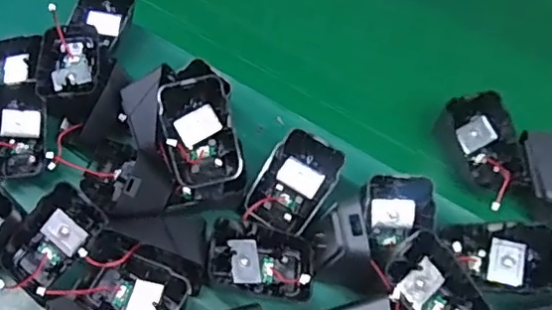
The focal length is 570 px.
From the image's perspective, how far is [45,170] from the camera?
0.39 m

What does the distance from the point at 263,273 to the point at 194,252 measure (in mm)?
54

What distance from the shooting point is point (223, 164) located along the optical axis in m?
0.38

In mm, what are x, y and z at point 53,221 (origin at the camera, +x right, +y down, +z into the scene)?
(-150, 44, 365)

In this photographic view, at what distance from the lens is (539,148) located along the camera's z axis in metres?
0.46

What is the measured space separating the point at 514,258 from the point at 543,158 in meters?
0.09

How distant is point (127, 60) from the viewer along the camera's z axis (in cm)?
45.3

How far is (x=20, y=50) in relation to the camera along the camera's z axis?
1.401 ft

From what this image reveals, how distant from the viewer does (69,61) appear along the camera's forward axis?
0.42 meters

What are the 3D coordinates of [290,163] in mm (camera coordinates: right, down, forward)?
(6, 5, 418)

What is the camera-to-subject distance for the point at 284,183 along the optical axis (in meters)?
0.41

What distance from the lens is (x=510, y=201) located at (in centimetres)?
45.7

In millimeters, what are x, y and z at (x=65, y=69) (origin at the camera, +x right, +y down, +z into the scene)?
(-159, -64, 405)

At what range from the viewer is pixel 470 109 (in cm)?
46.5
